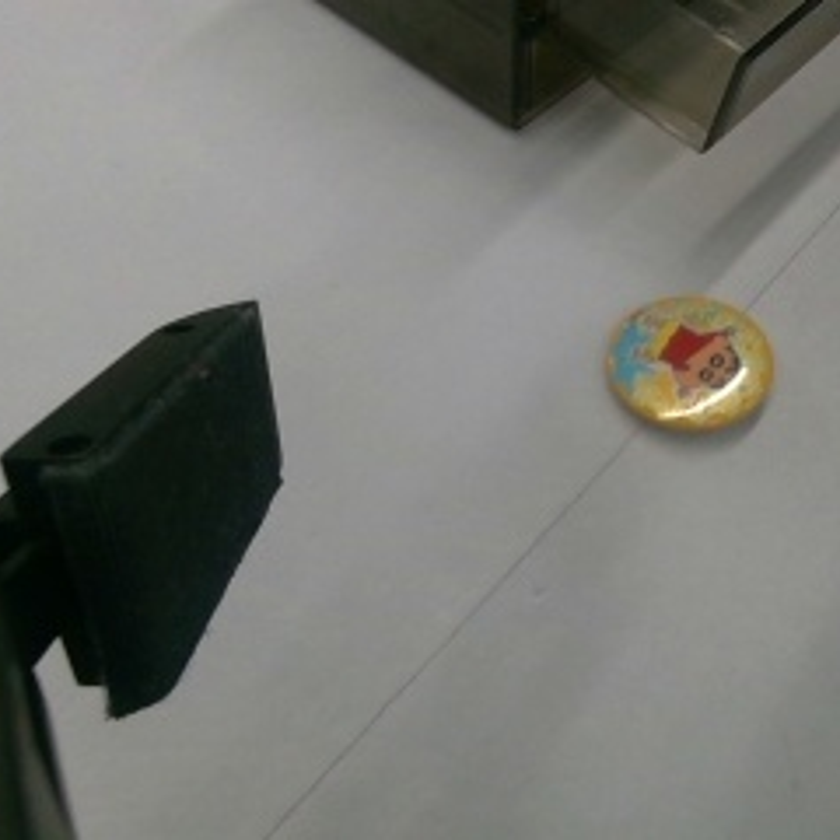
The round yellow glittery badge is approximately four centimetres in width.
